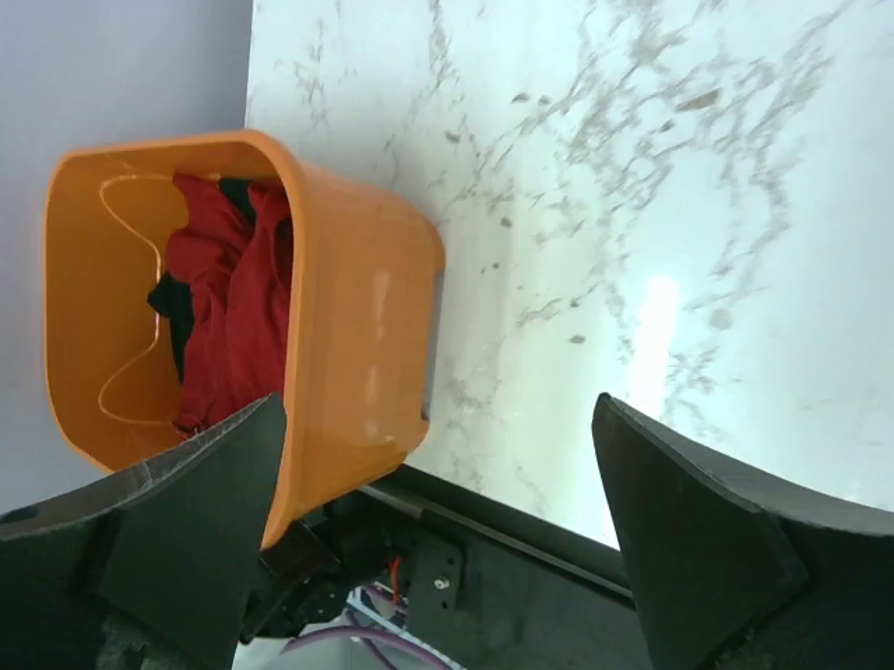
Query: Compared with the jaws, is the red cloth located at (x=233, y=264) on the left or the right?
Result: The red cloth located at (x=233, y=264)? left.
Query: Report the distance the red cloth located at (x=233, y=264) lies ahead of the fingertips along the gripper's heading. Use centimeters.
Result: Approximately 27.3 cm.
